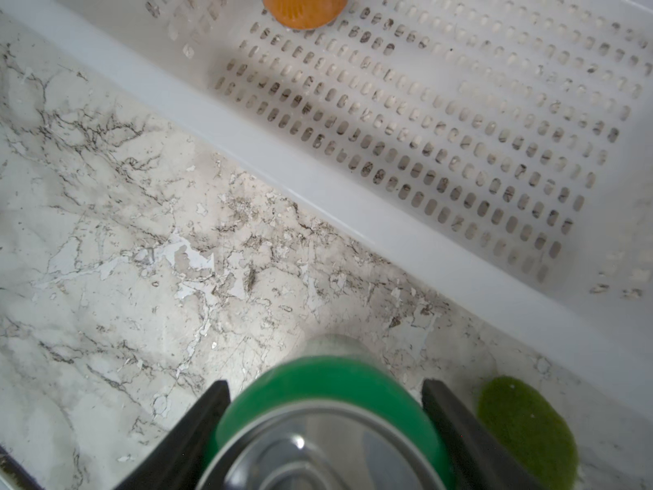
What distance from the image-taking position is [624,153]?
17.5cm

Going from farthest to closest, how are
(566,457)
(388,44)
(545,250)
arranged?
(388,44) → (545,250) → (566,457)

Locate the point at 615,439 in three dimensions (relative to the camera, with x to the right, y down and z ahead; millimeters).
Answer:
(166, 105, 162)

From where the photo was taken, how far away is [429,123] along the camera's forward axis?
0.617ft

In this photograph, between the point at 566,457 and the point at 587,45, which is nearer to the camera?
the point at 566,457

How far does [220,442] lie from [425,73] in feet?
0.714

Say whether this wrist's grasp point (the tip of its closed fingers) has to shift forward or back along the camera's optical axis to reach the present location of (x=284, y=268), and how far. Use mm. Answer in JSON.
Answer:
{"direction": "forward", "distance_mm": 88}

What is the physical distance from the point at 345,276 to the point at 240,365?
8.8 centimetres

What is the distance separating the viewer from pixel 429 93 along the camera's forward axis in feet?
0.620

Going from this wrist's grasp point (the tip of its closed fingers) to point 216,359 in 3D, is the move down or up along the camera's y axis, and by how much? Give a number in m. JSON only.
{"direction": "down", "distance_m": 0.021}

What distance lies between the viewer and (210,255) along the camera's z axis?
0.617ft

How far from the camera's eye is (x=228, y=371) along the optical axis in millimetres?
179

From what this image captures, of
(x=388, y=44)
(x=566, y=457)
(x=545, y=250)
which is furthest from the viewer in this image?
(x=388, y=44)

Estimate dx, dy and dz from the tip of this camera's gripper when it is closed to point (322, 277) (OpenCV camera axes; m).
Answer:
(-0.001, -0.030, 0.086)

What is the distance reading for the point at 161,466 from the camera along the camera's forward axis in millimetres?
63

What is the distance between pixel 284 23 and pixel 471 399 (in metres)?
0.264

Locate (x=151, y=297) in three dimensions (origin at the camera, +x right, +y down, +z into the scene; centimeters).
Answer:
(-12.2, 3.4, 18.8)

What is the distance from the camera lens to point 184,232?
0.191 meters

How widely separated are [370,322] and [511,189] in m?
0.120

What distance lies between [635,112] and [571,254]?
3.74 inches

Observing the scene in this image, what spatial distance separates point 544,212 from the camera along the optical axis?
17.4 cm

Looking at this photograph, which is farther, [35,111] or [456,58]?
[35,111]

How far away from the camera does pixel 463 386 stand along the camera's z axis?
0.558 feet

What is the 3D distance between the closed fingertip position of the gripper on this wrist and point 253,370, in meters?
0.098

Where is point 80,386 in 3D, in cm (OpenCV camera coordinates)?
(-17.1, 9.1, 18.5)

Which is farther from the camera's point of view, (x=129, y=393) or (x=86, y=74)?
(x=86, y=74)

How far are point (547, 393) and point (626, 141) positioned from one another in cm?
15.4
